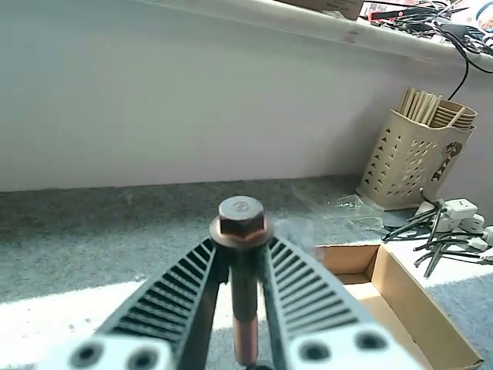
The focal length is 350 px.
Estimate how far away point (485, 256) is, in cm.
52.9
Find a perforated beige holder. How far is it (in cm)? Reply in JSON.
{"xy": [418, 154], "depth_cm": 56.6}
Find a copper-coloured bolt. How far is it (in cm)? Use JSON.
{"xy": [242, 266], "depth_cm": 11.7}
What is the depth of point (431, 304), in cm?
35.2
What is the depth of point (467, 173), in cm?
84.6
